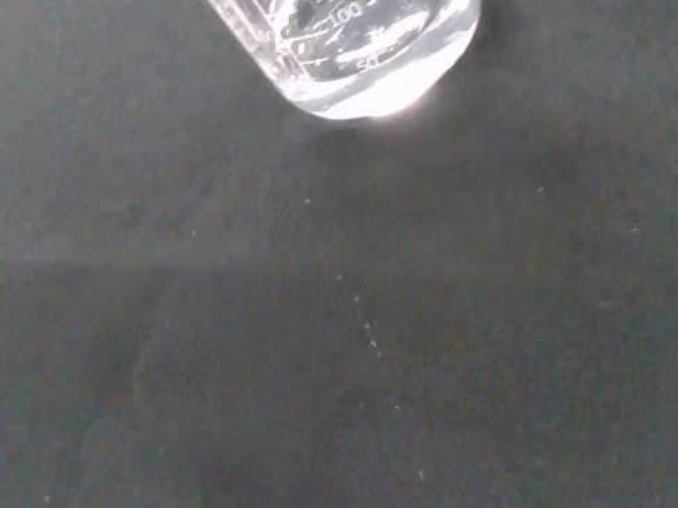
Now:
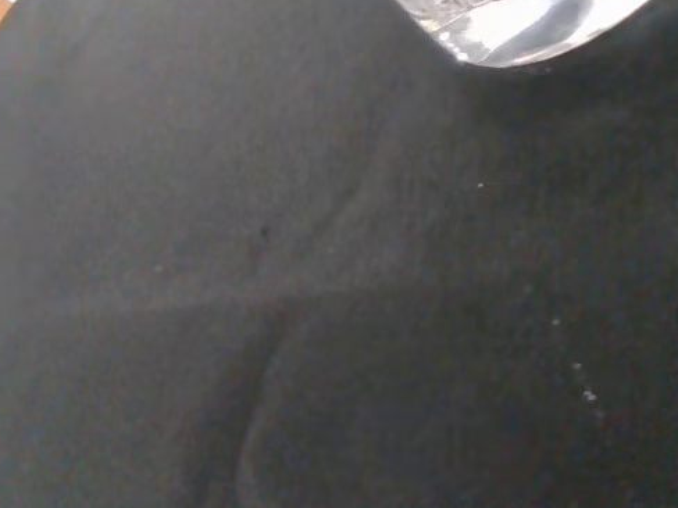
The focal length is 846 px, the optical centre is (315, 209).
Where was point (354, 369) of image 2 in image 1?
[218, 321]
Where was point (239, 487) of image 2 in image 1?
[130, 399]
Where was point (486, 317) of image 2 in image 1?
[312, 293]
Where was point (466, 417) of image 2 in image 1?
[299, 355]
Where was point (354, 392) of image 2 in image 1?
[219, 336]
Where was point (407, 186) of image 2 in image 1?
[253, 193]
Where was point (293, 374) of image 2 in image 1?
[169, 321]
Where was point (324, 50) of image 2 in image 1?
[174, 61]
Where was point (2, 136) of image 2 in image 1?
out of view
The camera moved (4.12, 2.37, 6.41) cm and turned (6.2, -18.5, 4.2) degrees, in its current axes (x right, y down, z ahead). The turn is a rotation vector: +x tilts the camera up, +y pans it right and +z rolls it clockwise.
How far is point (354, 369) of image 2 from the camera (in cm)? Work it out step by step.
In image 1: (218, 321)
Lens distortion: small
Corrected for the turn = (218, 321) rotated by (-6.2, 18.5, -4.2) degrees = (508, 416)
Disparity in x = 508 - 354 = 154 px
Pixels from centre = 508 - 315 = 193 px
Depth = (focal length * move right - pixels from centre * move ahead) / disparity = (846 * 4.12 - 193 * 6.41) / 154 = (3485.52 - 1237.13) / 154 = 2248.39 / 154 = 14.6 cm
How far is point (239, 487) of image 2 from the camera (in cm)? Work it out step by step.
In image 1: (130, 399)
Lens distortion: small
Corrected for the turn = (130, 399) rotated by (-6.2, 18.5, -4.2) degrees = (423, 498)
Disparity in x = 423 - 239 = 184 px
Pixels from centre = 423 - 315 = 108 px
Depth = (focal length * move right - pixels from centre * move ahead) / disparity = (846 * 4.12 - 108 * 6.41) / 184 = (3485.52 - 692.28) / 184 = 2793.24 / 184 = 15.2 cm
